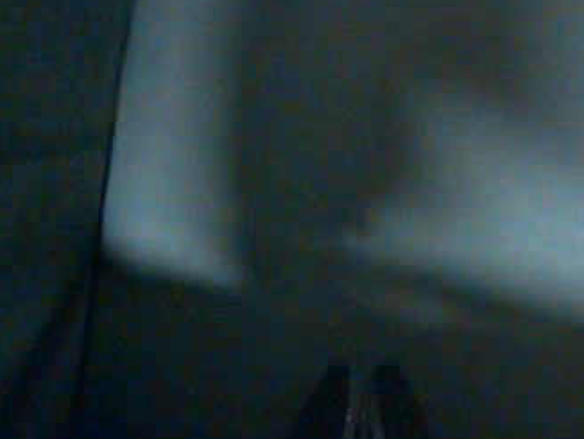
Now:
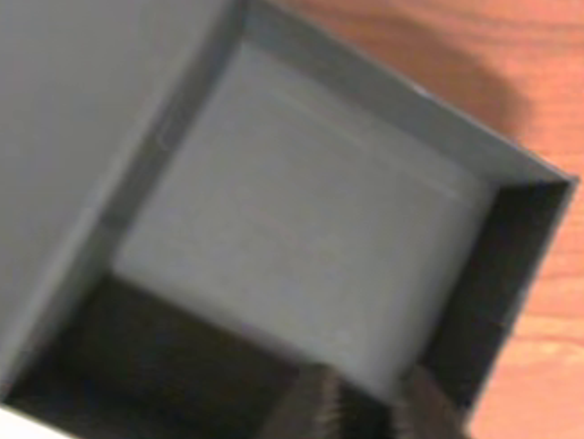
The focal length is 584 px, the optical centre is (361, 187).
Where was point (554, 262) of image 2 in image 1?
out of view
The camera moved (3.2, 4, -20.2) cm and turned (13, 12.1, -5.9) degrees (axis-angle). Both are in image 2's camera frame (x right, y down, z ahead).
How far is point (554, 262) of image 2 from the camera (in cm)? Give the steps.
Match in image 1: out of view, so can't triangulate
Depth: about 35.7 cm
